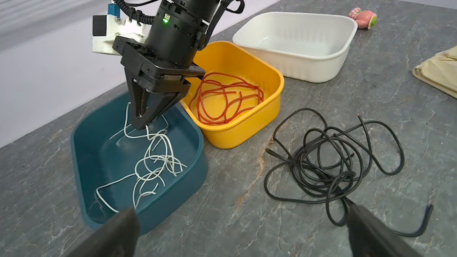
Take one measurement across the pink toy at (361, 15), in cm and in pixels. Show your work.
True size: about 6.3 cm
Opposite edges: (355, 7), (371, 26)
Size in the image = sqrt((371 - 355)^2 + (26 - 7)^2) = 25 px
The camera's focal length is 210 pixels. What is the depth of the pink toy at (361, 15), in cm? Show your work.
Depth = focal length * true size / size in the image = 210 * 6.3 / 25 = 52.9 cm
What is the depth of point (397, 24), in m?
0.511
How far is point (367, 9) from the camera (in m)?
0.591
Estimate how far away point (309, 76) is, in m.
0.407
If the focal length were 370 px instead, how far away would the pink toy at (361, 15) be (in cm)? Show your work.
Depth = focal length * true size / size in the image = 370 * 6.3 / 25 = 93.2 cm
